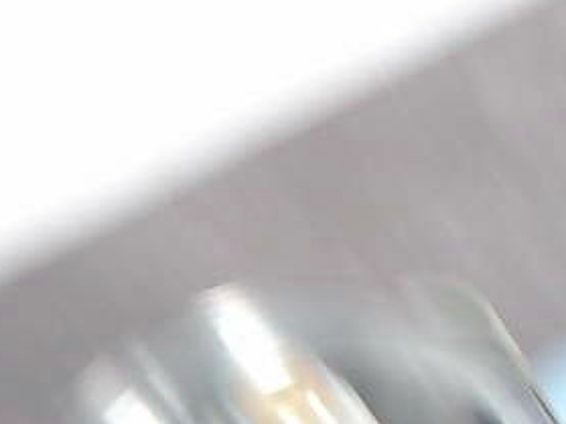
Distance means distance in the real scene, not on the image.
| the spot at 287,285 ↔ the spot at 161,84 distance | 243 millimetres |
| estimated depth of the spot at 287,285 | 729 millimetres |
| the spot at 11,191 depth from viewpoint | 819 millimetres |
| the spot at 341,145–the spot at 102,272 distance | 255 millimetres |
